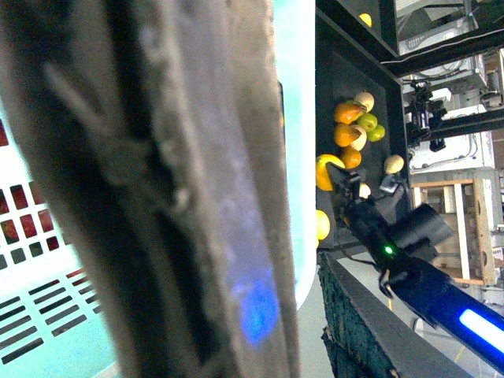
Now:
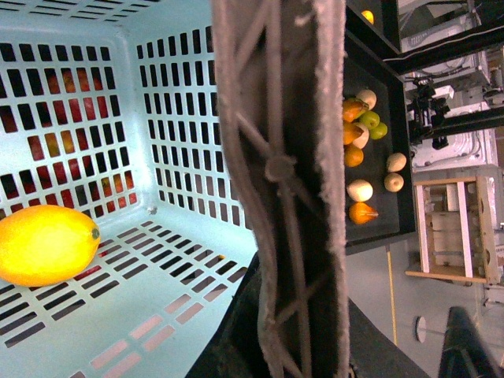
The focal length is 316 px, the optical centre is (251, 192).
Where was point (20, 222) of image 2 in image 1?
moved
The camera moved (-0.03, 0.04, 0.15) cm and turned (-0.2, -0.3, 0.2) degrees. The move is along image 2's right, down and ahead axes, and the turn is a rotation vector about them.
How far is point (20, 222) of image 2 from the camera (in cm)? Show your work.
Match in image 1: it moved, so can't triangulate
Depth by eye ≈ 23.2 cm
